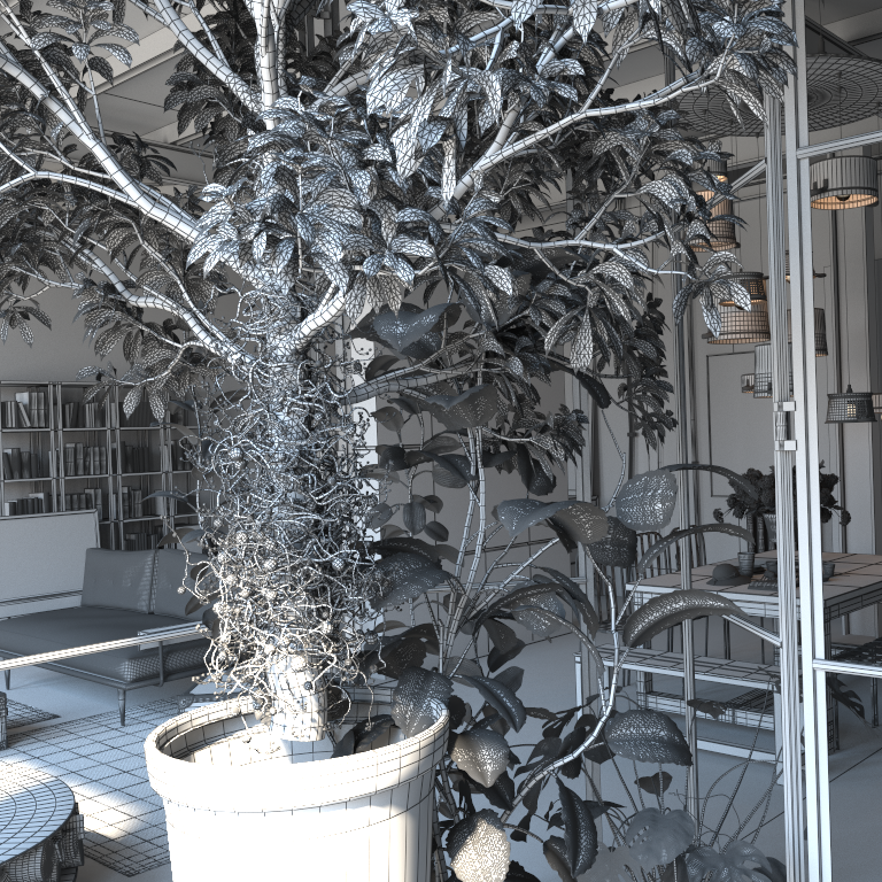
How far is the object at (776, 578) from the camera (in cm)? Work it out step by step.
Edge pixels: (759, 575), (798, 581)
Physical span ≈ 22.3 cm
Apparent span = √((798 - 759)² + (581 - 575)²) = 39 px
Focal length ≈ 1020 px
Depth = focal length · physical span / apparent span = 1020 · 22.3 / 39 = 583.2 cm
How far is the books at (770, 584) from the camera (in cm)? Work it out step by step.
Edge pixels: (750, 582), (799, 586)
Physical span ≈ 26.6 cm
Apparent span = √((799 - 750)² + (586 - 582)²) = 49 px
Depth = focal length · physical span / apparent span = 1020 · 26.6 / 49 = 553.7 cm
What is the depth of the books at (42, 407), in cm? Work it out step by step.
Edge pixels: (41, 390), (42, 428)
Physical span ≈ 32.8 cm
Apparent span = √((42 - 41)² + (428 - 390)²) = 38 px
Depth = focal length · physical span / apparent span = 1020 · 32.8 / 38 = 880.4 cm
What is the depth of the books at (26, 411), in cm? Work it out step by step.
Edge pixels: (26, 391), (35, 427)
Physical span ≈ 32.5 cm
Apparent span = √((35 - 26)² + (427 - 391)²) = 37 px
Depth = focal length · physical span / apparent span = 1020 · 32.5 / 37 = 895.9 cm
